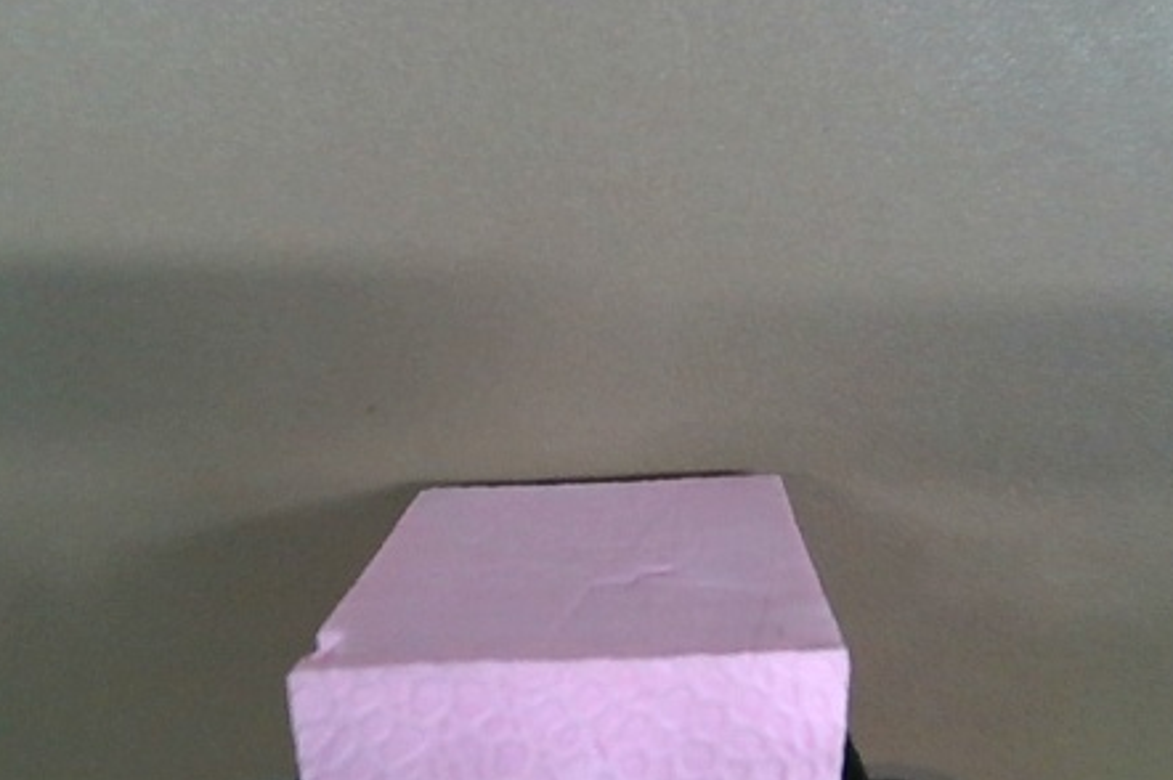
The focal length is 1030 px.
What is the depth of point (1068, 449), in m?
0.183
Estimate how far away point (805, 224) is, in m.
0.176
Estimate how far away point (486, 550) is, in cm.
14.5
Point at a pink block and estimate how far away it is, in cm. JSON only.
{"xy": [569, 707], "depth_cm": 11.0}
